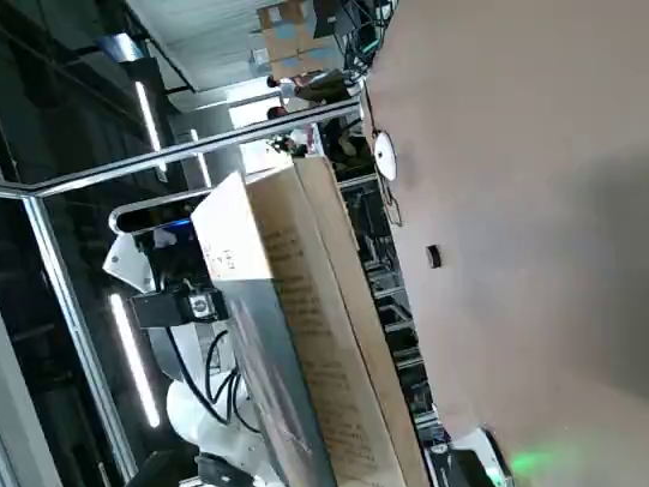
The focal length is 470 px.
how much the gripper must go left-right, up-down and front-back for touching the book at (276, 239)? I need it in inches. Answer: left: 1.1, up: 2.8, forward: 3.8
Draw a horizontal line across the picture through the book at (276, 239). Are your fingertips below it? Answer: yes
